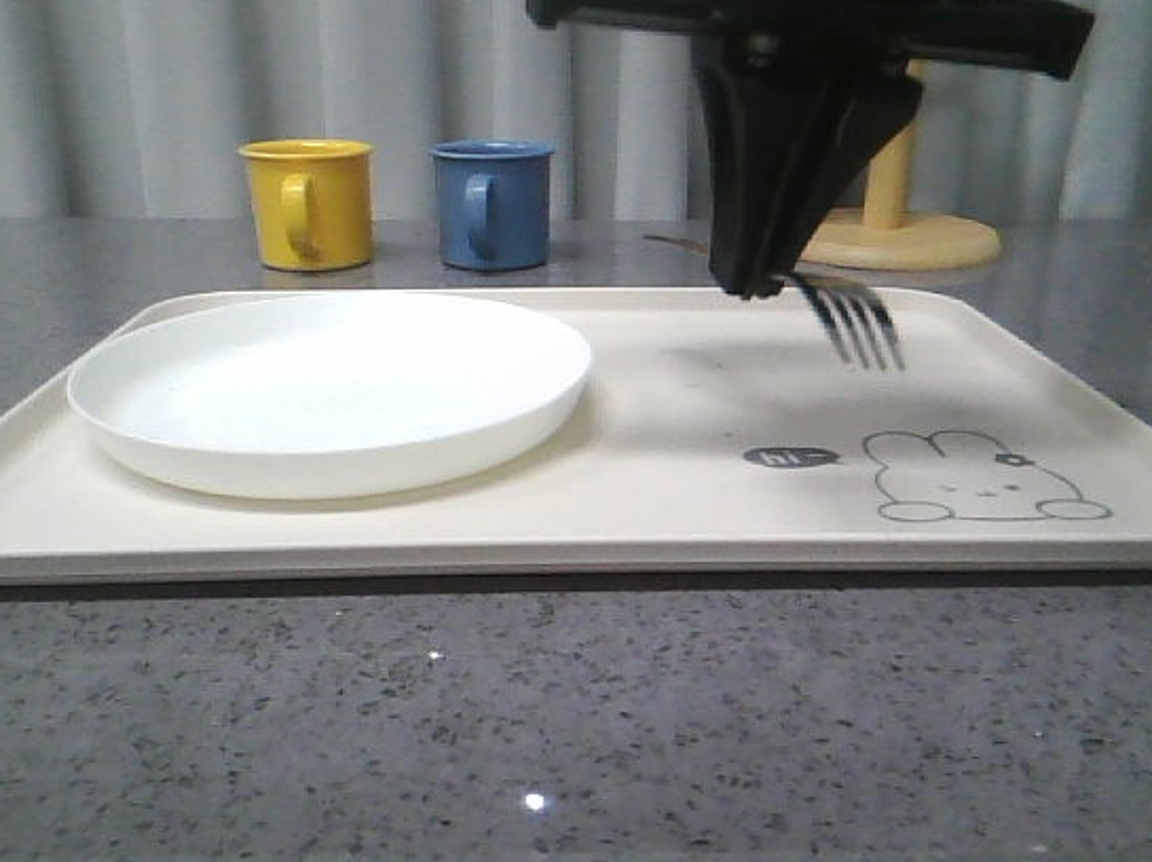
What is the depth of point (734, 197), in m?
0.306
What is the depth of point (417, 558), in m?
0.265
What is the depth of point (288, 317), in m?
0.452
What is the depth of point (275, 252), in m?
0.609
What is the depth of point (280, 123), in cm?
81.8
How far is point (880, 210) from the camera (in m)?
0.665
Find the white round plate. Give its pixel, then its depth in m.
(163, 394), 0.405 m
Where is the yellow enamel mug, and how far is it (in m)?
(309, 195), 0.586 m
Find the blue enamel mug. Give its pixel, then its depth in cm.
(491, 191), 58.7 cm
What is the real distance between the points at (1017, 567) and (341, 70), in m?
0.621
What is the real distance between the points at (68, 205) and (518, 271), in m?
0.406
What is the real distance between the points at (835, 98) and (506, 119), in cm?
50.4
